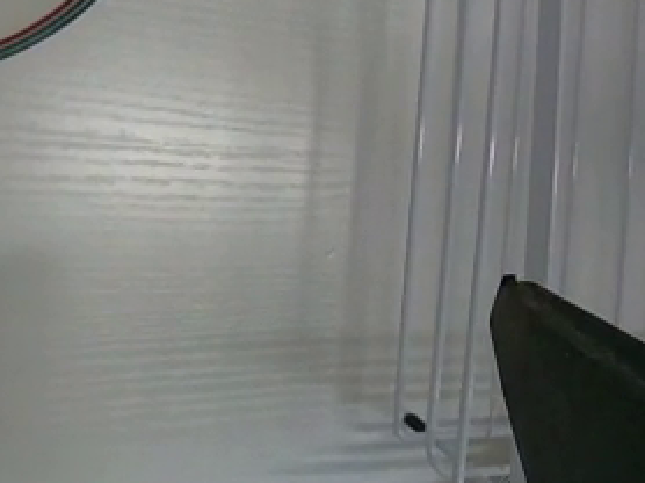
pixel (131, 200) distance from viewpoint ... 12.5 inches
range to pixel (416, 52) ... 14.4 inches
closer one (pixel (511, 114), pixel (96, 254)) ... Pixel (96, 254)
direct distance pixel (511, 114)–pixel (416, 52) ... 2.1 inches
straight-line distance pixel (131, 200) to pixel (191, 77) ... 2.0 inches
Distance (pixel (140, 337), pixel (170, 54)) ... 4.0 inches
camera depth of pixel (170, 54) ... 12.6 inches
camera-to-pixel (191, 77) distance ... 12.7 inches
